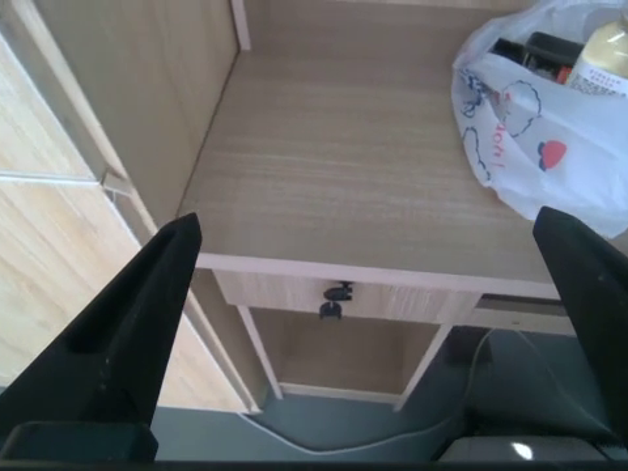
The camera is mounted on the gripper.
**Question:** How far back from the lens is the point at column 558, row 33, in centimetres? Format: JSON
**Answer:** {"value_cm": 50.9}

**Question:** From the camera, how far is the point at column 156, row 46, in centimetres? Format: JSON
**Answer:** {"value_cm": 36.6}

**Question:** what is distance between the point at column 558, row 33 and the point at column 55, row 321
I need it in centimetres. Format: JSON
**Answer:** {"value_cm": 71.4}

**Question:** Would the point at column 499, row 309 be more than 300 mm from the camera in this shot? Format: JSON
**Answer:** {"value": true}

